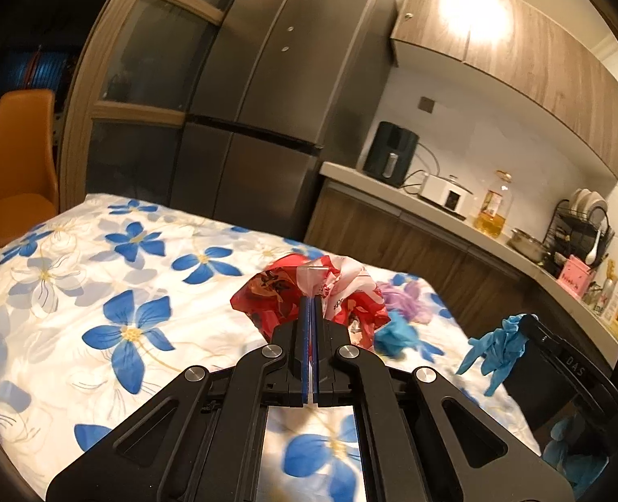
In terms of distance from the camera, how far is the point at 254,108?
811 mm

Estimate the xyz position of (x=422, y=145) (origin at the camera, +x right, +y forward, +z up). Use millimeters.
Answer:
(649, 1205, 596)

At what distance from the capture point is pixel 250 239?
436 millimetres

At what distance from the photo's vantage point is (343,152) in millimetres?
1056

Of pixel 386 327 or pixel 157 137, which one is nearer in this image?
pixel 386 327

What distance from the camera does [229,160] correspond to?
0.91m

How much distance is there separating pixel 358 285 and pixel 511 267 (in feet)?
3.11

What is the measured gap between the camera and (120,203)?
14.51 inches

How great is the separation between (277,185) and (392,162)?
56.2 centimetres

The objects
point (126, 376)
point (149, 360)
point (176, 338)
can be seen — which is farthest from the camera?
point (176, 338)

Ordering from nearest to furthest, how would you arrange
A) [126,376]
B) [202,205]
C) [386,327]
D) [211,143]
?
[126,376] < [386,327] < [211,143] < [202,205]

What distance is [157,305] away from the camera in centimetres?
21.1

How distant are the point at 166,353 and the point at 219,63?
1.17 meters

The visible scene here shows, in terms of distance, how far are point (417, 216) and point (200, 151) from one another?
947 mm

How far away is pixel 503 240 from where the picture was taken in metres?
1.05

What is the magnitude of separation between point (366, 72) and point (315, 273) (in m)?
1.06

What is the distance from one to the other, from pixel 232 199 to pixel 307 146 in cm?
37.4

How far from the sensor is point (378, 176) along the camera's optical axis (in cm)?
109.2

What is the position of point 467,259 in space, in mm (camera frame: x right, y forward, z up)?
(592, 786, -35)

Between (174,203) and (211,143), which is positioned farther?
(174,203)

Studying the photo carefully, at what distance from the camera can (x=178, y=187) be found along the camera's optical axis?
107.1 centimetres

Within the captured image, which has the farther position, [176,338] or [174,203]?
[174,203]

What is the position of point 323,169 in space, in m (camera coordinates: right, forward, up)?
(0.053, 0.893, 0.308)
